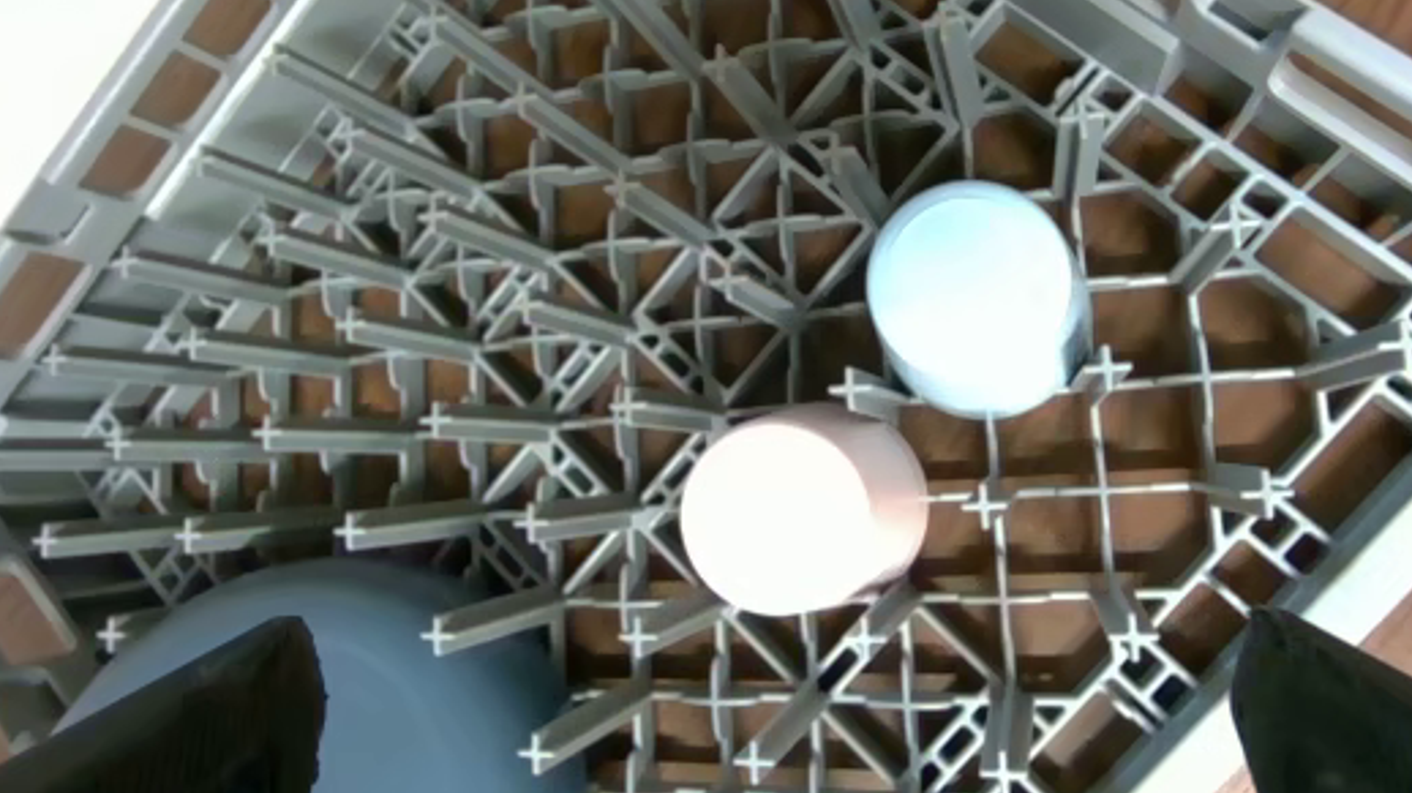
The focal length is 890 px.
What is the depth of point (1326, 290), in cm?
31.5
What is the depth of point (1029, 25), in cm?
34.7
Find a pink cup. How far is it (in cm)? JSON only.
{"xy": [802, 516], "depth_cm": 26.0}
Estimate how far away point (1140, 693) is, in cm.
31.1
